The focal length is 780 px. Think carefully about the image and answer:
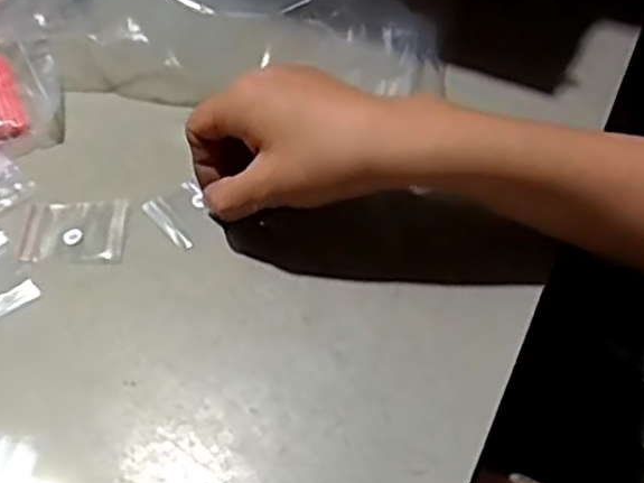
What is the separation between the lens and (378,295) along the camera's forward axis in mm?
414

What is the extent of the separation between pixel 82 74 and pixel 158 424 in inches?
9.72

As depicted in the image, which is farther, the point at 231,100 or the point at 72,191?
the point at 72,191

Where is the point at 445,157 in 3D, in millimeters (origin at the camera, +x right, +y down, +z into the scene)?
(59, -40, 373)

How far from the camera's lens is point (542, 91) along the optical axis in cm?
50.6

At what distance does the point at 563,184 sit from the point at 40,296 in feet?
0.910

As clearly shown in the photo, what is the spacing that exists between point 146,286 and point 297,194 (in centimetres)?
10.2

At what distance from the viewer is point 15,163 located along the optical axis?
467 millimetres

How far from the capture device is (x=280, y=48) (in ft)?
1.679

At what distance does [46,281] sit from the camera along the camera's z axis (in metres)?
0.424

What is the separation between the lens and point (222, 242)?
43.7 centimetres

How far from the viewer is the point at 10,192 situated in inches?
17.93

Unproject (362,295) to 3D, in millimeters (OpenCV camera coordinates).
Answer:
(22, 29, 415)

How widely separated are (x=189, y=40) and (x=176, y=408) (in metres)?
0.261

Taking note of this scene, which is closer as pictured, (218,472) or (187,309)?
(218,472)

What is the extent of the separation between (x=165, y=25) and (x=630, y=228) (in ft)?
1.079

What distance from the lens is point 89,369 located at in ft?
1.299

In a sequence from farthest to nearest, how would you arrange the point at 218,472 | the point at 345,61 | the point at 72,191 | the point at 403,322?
1. the point at 345,61
2. the point at 72,191
3. the point at 403,322
4. the point at 218,472

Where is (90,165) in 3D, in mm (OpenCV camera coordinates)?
(-139, -46, 472)

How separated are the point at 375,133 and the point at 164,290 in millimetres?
145

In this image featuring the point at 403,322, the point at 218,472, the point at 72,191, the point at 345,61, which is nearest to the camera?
the point at 218,472

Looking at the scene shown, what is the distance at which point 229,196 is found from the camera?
0.404 m

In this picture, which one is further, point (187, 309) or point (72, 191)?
point (72, 191)
